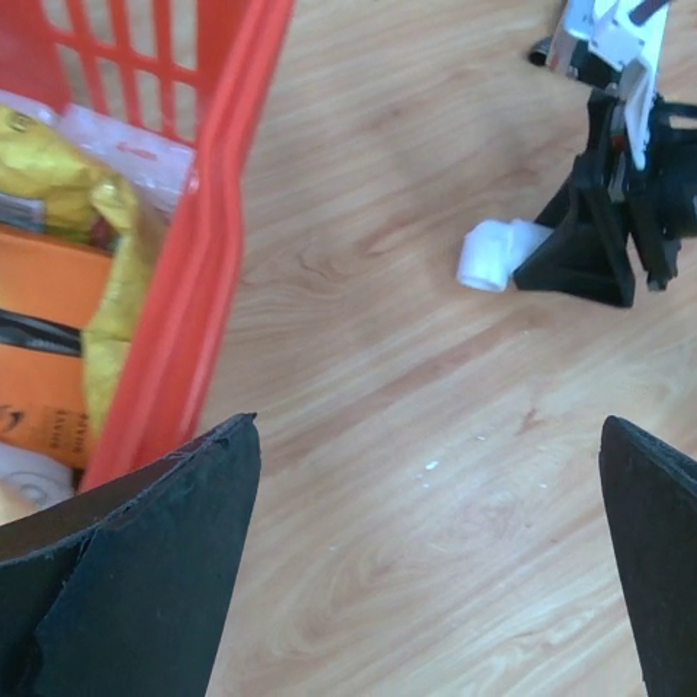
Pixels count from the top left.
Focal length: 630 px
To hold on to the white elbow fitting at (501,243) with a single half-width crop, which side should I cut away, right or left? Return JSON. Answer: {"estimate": "left"}
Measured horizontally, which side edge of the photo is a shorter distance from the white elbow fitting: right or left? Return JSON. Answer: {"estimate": "right"}
